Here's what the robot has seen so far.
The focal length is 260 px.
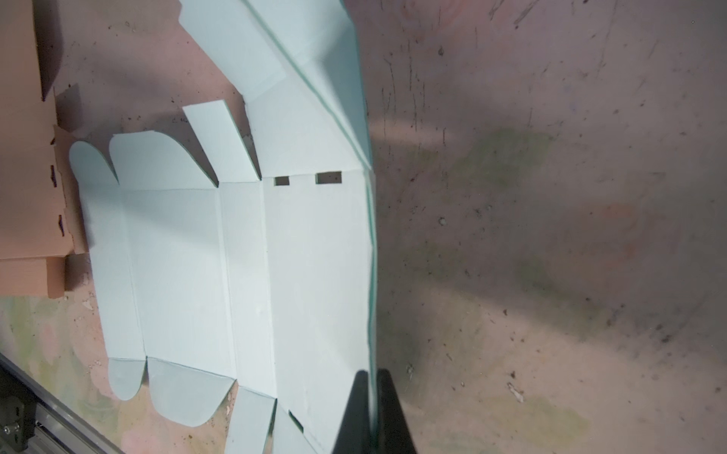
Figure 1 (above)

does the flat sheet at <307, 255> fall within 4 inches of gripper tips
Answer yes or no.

Yes.

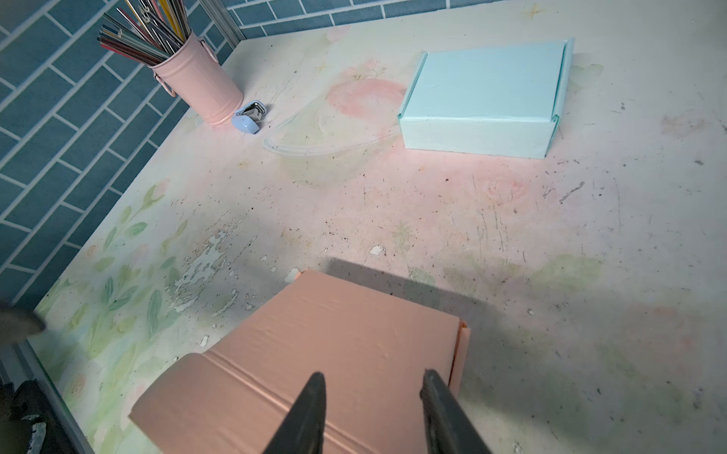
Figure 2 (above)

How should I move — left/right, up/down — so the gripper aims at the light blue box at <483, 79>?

Slide 4.9 inches right and 4.1 inches up.

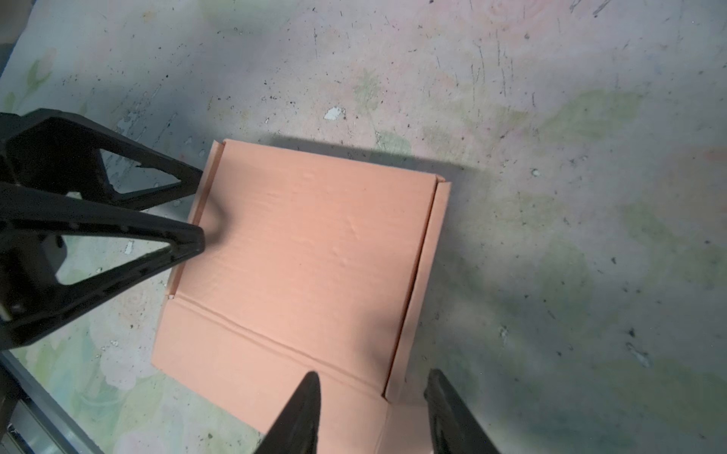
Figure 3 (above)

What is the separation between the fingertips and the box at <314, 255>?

I'd put it at 2.6 inches.

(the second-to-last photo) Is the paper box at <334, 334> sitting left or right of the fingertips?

Left, judging by the image.

